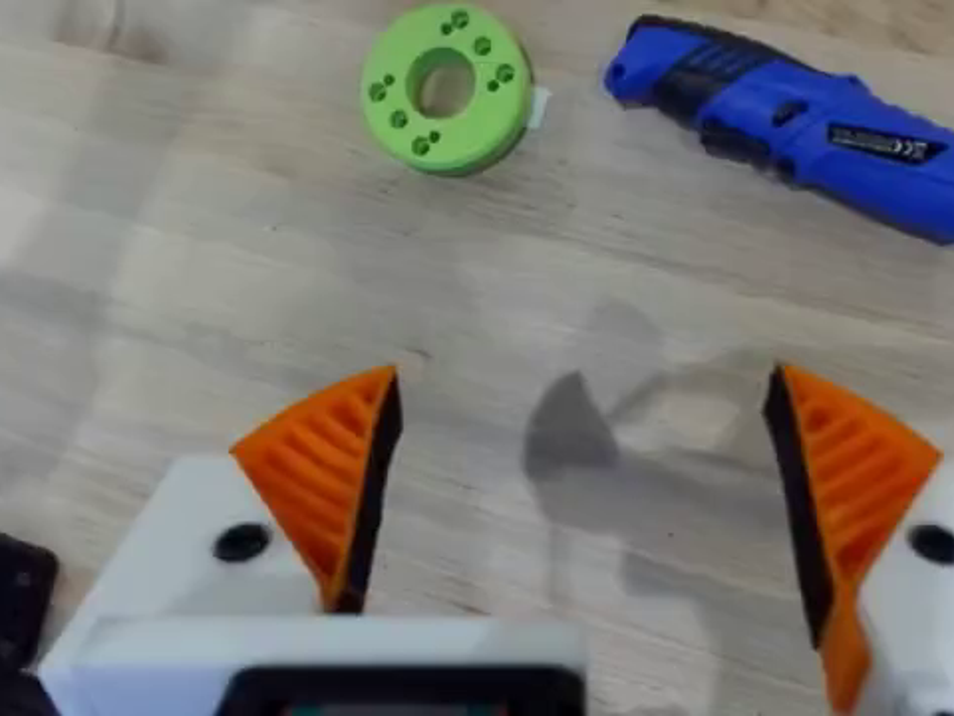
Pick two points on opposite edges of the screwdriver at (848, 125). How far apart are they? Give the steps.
Actual size: about 4.9 cm
Endpoints: (821, 193), (865, 87)
Apparent size = sqrt((865 - 821)^2 + (193 - 87)^2) = 115 px
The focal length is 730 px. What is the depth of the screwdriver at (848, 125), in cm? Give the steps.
Depth = focal length * actual size / apparent size = 730 * 4.9 / 115 = 31.1 cm
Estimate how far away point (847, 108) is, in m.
0.321
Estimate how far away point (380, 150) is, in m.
0.402
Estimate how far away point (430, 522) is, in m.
0.393
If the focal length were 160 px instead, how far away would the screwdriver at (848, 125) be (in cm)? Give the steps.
Depth = focal length * actual size / apparent size = 160 * 4.9 / 115 = 6.8 cm
